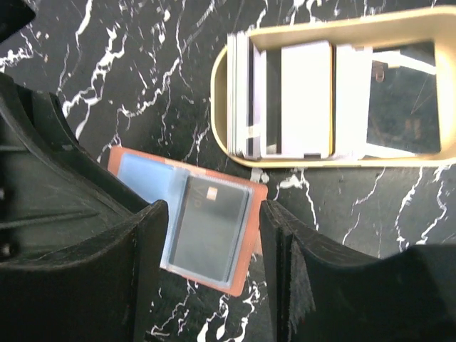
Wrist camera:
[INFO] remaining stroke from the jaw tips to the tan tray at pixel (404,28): 12 centimetres.
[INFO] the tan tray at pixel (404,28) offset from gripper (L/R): 13 centimetres right.
